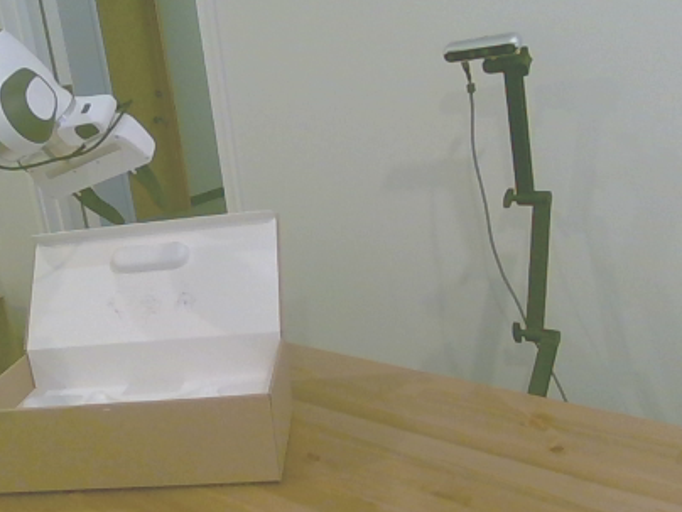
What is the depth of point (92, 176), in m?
0.99
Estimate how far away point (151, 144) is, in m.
0.95
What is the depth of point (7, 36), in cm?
85.0
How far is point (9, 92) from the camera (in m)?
0.79
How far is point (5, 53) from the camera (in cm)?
83.5
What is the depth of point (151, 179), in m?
1.01
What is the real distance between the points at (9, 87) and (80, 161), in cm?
19.3
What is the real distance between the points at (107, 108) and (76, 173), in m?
0.13
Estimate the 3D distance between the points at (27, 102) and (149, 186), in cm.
24.8
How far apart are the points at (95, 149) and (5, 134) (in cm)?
17.2
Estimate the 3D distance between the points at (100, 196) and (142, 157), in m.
0.14
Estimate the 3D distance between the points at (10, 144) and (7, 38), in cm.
14.9
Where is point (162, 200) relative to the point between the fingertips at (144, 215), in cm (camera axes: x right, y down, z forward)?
3.5, -2.2, -3.4
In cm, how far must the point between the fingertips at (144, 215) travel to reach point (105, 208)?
6.1
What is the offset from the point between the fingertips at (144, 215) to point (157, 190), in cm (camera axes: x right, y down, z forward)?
2.9, -3.7, -4.4
